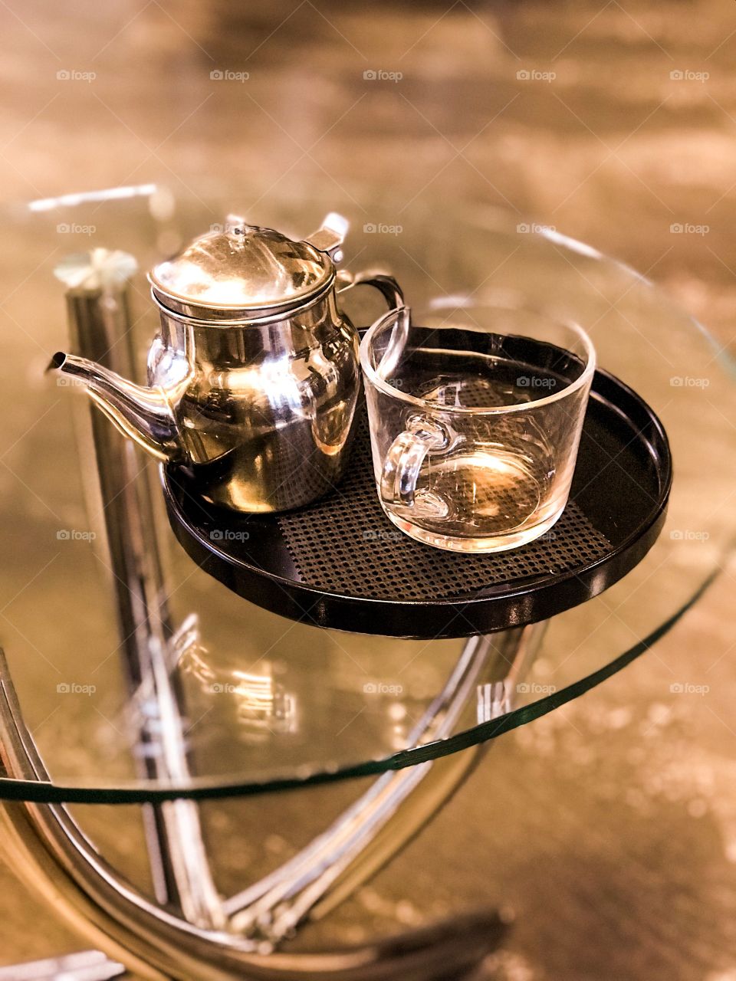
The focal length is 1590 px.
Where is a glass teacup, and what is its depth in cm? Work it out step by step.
Pixel: (476, 422)
Endpoints: (468, 552), (484, 306)
Size in pixels = sqrt((484 - 468)^2 + (552 - 306)^2) = 247 px
True size ≈ 11.1 cm
Depth = focal length * true size / size in pixels = 1590 * 11.1 / 247 = 71.5 cm
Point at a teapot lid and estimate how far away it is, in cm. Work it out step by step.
Pixel: (246, 270)
Endpoints: (154, 290), (336, 252)
Size in pixels = sqrt((336 - 154)^2 + (290 - 252)^2) = 186 px
True size ≈ 8.1 cm
Depth = focal length * true size / size in pixels = 1590 * 8.1 / 186 = 69.2 cm
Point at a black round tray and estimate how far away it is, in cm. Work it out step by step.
Pixel: (426, 579)
Endpoints: (202, 567), (665, 508)
Size in pixels = sqrt((665 - 202)^2 + (567 - 508)^2) = 467 px
True size ≈ 20.5 cm
Depth = focal length * true size / size in pixels = 1590 * 20.5 / 467 = 69.8 cm
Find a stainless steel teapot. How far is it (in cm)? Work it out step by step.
Pixel: (246, 367)
Endpoints: (205, 497), (332, 214)
Size in pixels = sqrt((332 - 205)^2 + (497 - 214)^2) = 310 px
True size ≈ 13.7 cm
Depth = focal length * true size / size in pixels = 1590 * 13.7 / 310 = 70.3 cm
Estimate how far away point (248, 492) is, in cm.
71.2
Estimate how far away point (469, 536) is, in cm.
69.9
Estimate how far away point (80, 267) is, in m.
0.978
